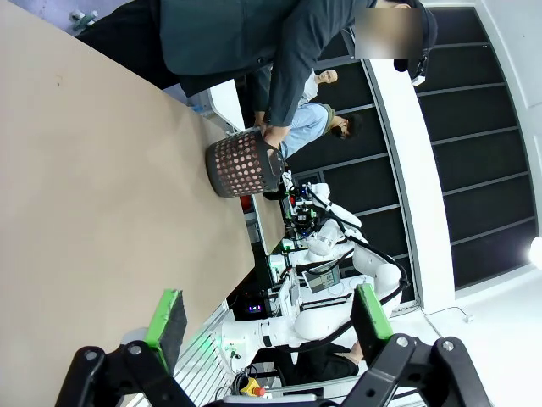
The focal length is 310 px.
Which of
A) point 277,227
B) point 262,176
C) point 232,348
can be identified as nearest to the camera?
point 262,176

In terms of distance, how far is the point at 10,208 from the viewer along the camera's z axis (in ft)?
0.852

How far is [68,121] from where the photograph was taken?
0.379 meters

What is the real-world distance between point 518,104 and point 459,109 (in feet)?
4.150

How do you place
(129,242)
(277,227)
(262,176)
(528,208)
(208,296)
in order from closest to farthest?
1. (129,242)
2. (208,296)
3. (262,176)
4. (277,227)
5. (528,208)

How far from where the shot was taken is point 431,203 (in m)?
4.402

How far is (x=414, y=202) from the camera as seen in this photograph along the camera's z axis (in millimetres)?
4461

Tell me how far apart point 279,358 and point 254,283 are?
2.570ft

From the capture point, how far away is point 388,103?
4.460 metres

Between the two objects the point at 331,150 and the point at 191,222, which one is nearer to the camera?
the point at 191,222

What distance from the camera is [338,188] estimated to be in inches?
197.01

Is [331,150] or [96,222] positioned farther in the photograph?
[331,150]

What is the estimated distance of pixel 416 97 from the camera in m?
4.360

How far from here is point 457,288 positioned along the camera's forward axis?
174.45 inches

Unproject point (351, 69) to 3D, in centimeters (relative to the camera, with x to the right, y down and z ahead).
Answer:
(141.5, -241.2, 486.1)

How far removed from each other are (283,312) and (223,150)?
5.073ft

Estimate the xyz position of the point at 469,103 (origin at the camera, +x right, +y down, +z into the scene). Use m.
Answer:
(3.363, -1.762, 4.202)

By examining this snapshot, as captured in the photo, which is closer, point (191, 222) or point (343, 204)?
point (191, 222)

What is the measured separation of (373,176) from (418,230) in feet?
3.792

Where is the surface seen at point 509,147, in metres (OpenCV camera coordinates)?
(4.137, -1.062, 4.089)

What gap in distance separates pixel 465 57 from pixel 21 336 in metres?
6.066

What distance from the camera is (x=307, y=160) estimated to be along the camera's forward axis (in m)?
5.064

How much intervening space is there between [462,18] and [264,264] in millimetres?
5664
